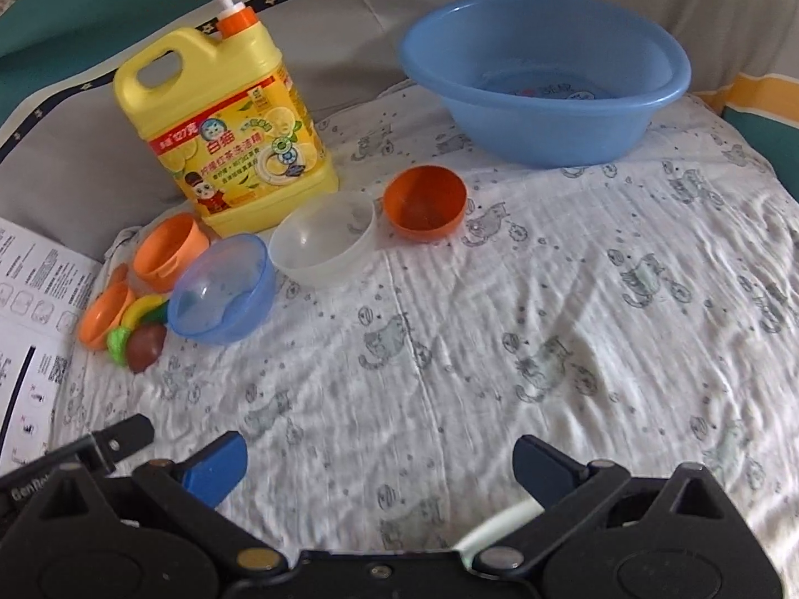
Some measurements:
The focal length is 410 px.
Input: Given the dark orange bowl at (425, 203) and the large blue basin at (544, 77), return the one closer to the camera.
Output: The dark orange bowl
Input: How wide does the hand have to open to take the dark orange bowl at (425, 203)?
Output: Approximately 0.067 m
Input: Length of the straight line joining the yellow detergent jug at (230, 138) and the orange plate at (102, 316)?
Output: Approximately 0.287 m
